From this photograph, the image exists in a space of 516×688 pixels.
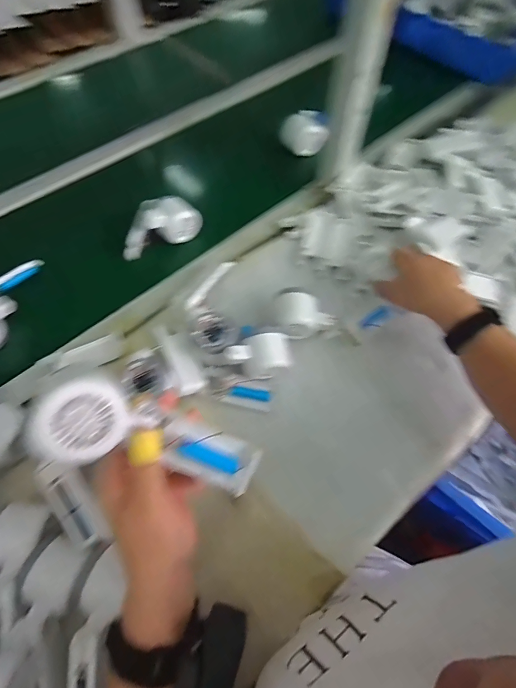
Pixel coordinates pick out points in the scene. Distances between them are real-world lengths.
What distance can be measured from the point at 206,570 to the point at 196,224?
47.9 cm

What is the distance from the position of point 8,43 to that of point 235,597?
1155mm

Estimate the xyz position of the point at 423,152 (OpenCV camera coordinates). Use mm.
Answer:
(298, -345, 665)

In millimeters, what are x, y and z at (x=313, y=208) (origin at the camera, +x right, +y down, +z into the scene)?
(91, -225, 611)

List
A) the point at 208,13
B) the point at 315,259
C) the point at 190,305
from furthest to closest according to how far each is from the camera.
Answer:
1. the point at 208,13
2. the point at 315,259
3. the point at 190,305

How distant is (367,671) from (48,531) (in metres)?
0.308

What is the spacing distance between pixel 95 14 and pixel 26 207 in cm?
64.4

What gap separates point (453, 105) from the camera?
2.578 ft

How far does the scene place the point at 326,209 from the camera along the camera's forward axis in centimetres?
60.1

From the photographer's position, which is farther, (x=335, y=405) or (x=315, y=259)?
(x=315, y=259)

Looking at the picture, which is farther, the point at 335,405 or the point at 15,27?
the point at 15,27

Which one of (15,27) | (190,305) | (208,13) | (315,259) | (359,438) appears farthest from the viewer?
(208,13)

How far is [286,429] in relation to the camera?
0.448 metres

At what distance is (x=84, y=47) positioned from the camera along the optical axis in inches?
33.86

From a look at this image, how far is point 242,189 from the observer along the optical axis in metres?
0.815

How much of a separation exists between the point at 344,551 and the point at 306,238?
435mm

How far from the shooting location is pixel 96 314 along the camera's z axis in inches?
24.88

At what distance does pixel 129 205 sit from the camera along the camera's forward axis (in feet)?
2.087

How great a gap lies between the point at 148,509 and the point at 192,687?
11.7cm

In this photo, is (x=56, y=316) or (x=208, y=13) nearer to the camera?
(x=56, y=316)

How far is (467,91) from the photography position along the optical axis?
2.579ft

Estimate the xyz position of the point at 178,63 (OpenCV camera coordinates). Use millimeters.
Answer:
(-170, -605, 797)

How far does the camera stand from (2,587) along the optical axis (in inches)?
13.77
